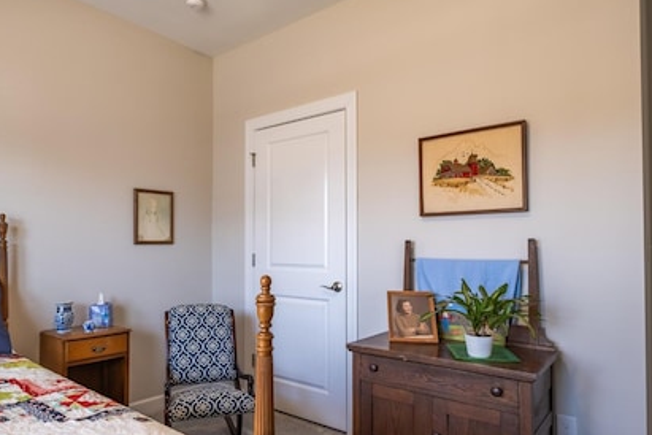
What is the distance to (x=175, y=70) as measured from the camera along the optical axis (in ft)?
11.5

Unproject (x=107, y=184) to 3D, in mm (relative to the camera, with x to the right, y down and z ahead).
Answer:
(-1581, -229, 2991)

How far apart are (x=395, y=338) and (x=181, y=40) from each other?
9.32ft

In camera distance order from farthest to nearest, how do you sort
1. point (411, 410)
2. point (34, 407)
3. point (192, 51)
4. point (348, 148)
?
point (192, 51) → point (348, 148) → point (411, 410) → point (34, 407)

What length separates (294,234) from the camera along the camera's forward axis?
3.22 m

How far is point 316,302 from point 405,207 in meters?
0.95

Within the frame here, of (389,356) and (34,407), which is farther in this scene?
(389,356)

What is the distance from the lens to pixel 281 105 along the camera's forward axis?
3345 millimetres

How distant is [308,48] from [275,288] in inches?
70.2

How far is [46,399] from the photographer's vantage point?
1.42 meters

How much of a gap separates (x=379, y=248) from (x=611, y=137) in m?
1.27

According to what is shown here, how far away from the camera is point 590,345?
2.10 meters

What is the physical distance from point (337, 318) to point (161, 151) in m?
1.89

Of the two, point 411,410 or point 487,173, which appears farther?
point 487,173

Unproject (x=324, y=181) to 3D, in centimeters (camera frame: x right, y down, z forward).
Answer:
(-3, -24, 310)

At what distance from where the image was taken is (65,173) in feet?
9.08

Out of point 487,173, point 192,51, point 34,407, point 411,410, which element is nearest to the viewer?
point 34,407

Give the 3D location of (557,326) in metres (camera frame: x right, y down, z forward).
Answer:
(1.10, 0.53, 2.18)

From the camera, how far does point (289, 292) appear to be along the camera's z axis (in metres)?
3.22

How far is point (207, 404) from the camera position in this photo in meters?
2.30

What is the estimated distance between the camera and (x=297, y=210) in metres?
3.21

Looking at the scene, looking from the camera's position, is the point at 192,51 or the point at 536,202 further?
the point at 192,51

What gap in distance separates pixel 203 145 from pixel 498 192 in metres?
2.41
